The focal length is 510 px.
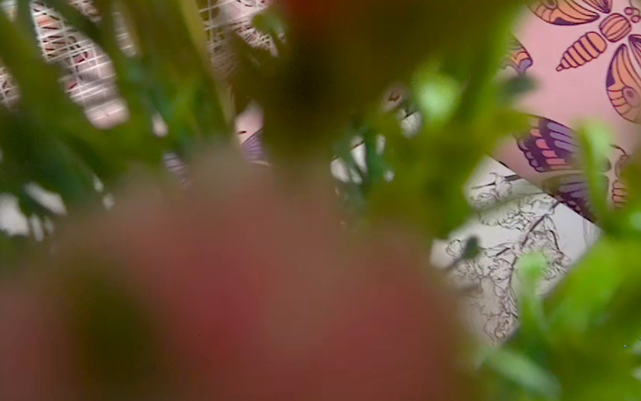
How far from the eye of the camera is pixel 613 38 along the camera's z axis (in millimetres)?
633

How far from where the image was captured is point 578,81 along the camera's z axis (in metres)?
0.690

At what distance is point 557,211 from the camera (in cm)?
74.7

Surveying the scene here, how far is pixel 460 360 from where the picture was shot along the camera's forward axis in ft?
0.155
